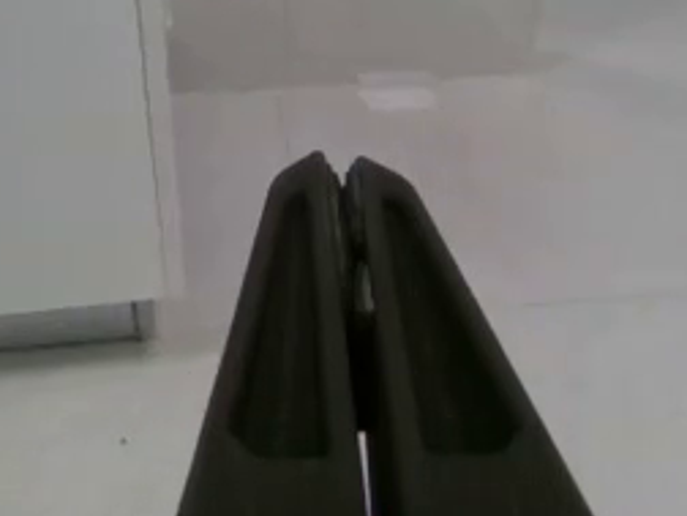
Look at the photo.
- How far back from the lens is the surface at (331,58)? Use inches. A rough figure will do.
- Depth: 54 in.
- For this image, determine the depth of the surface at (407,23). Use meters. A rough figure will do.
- The surface at (407,23) sits about 1.35 m away.
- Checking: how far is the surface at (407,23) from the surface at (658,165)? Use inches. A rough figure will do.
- About 17 in.
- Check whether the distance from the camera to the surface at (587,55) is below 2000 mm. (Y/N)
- Y
